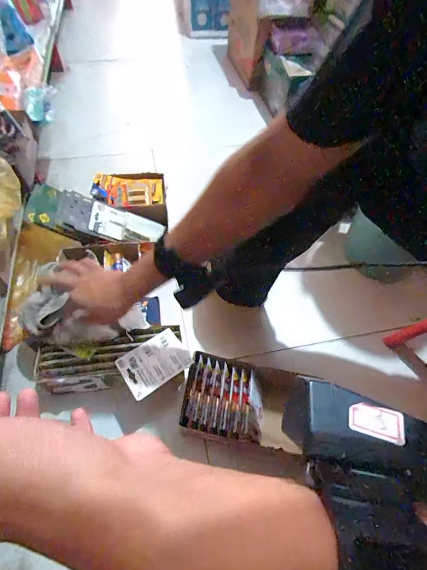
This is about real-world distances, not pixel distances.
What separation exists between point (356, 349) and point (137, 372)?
487mm

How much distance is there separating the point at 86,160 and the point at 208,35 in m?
1.151

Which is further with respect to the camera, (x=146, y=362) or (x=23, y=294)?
(x=23, y=294)

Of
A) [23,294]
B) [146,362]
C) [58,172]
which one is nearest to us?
[146,362]

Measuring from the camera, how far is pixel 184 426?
52.1cm

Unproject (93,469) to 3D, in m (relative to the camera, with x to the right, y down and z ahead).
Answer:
(-0.046, 0.070, 0.117)

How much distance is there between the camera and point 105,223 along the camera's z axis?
724 millimetres

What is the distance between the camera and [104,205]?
74.5 centimetres

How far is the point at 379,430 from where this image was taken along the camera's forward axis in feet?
0.425

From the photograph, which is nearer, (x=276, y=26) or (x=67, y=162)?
(x=67, y=162)

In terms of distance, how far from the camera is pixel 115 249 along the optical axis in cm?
72.2

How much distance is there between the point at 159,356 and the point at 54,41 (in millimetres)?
1514

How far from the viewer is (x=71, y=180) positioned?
1074 mm

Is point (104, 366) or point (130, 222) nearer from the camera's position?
point (104, 366)

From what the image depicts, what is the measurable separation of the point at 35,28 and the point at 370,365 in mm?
1626

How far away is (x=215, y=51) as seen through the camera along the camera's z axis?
168.7 cm

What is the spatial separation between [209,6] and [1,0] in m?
0.979

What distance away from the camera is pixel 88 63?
148.1 cm

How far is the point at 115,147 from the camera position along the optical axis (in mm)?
1134

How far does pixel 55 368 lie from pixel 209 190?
1.422 ft

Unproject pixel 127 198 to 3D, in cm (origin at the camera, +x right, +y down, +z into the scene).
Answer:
(-22.9, -23.1, 82.0)

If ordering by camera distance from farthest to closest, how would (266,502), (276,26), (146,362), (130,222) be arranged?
1. (276,26)
2. (130,222)
3. (146,362)
4. (266,502)

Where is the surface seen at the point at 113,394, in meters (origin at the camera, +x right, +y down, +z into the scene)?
(-0.203, 0.221, 0.621)
